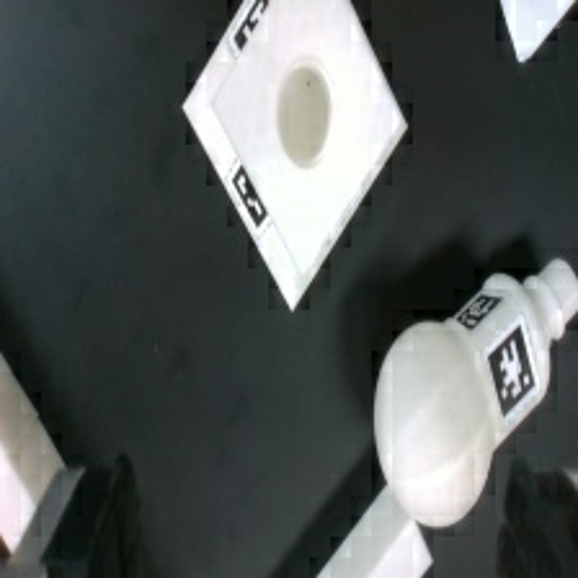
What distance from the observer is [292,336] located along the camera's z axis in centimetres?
24.2

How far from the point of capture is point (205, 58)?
221 mm

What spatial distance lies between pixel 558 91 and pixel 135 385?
264mm

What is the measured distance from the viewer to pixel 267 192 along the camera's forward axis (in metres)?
0.167

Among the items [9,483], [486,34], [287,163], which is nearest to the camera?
[287,163]

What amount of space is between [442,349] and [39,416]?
224 mm

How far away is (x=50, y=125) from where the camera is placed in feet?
0.719

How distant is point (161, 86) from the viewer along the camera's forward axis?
0.221m

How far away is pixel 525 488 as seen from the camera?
7.5 centimetres

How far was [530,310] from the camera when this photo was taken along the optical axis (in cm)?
20.8

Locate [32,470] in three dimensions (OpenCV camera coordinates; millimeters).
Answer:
(-139, 56, 217)

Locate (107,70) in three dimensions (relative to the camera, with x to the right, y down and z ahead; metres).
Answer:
(-0.099, -0.064, 0.218)

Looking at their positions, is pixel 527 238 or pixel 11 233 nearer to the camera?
pixel 11 233

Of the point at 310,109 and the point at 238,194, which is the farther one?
the point at 238,194

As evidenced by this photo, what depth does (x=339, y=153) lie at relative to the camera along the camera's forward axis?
169mm

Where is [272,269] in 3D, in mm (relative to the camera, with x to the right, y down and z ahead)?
(-12, -5, 231)

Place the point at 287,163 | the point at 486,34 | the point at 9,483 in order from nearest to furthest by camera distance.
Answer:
the point at 287,163 < the point at 9,483 < the point at 486,34

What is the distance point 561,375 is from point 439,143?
0.116 metres

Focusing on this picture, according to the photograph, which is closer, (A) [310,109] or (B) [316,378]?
(A) [310,109]

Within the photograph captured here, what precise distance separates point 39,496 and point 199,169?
13.0 centimetres

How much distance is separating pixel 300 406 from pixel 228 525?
2.42 inches

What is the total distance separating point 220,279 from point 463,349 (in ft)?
0.433

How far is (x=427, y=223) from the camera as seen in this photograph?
0.789ft
